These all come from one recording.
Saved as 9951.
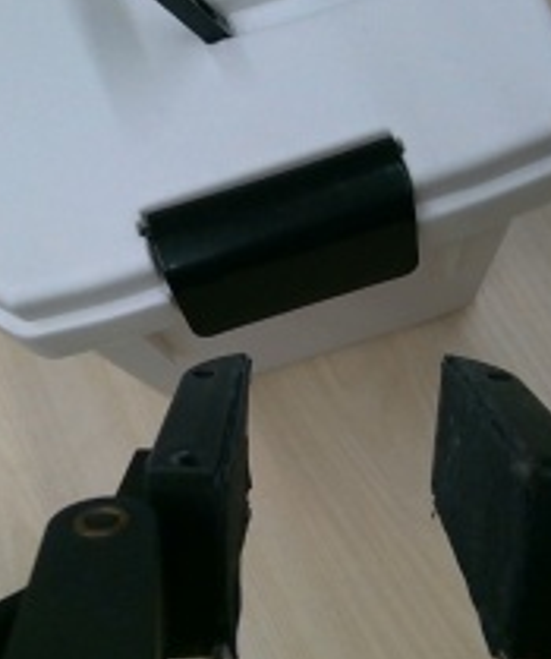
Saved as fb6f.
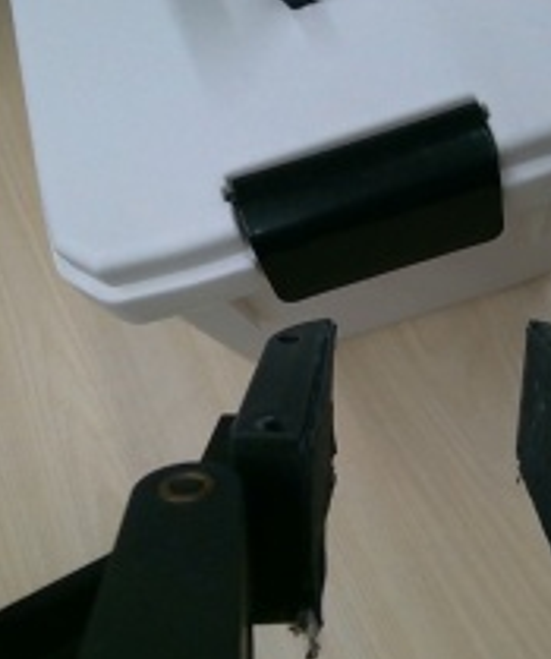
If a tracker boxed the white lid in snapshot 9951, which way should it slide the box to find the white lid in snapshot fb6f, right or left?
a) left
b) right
b) right
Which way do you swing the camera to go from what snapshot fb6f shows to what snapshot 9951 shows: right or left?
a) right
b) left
a) right
